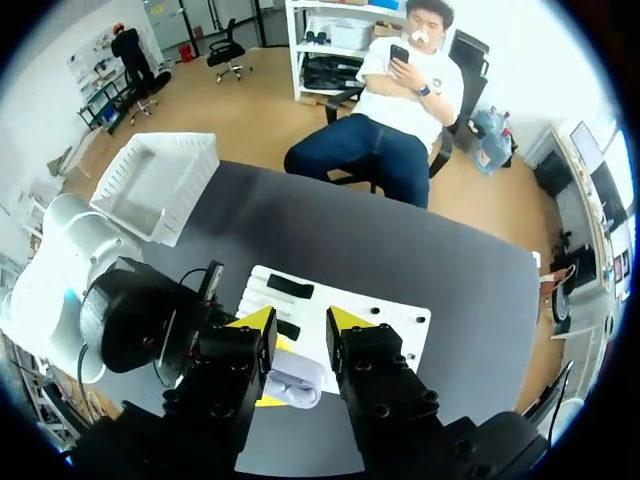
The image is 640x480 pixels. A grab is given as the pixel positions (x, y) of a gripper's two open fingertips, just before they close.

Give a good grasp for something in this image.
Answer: [[286, 301], [295, 275]]

